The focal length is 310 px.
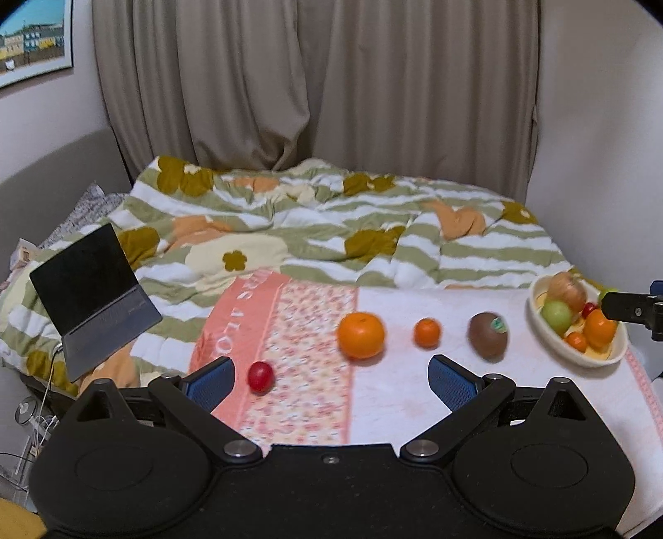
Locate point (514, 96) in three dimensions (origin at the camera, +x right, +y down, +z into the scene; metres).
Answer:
(0.876, -0.927, 1.075)

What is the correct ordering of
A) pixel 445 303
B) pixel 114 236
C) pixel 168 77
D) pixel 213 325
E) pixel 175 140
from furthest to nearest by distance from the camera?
pixel 175 140 → pixel 168 77 → pixel 114 236 → pixel 445 303 → pixel 213 325

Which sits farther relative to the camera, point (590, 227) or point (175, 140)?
point (175, 140)

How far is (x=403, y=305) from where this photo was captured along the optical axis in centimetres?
42.7

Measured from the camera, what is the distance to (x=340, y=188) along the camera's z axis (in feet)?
3.82

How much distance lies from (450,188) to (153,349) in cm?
127.3

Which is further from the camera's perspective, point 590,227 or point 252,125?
point 252,125

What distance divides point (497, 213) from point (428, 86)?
656 millimetres

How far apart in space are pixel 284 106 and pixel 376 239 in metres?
0.77

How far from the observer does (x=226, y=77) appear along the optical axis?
1055 mm

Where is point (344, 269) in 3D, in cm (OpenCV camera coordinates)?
(3.3, -5.3, 79.9)

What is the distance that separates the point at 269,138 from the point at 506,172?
1.21 m

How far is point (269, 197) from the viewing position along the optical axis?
103.6cm

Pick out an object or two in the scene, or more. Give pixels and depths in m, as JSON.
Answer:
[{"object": "cream bowl", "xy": [580, 357], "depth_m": 0.297}, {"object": "small red fruit", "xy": [260, 376], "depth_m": 0.315}, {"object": "pink floral cloth", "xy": [290, 373], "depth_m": 0.342}, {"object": "striped floral quilt", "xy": [332, 232], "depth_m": 0.905}, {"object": "brown kiwi", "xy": [488, 335], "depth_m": 0.339}, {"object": "open laptop", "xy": [93, 299], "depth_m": 0.670}]

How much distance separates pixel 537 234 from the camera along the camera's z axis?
0.93 meters

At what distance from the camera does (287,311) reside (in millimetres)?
419

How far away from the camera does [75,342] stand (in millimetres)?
592

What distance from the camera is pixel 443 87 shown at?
1.13 meters
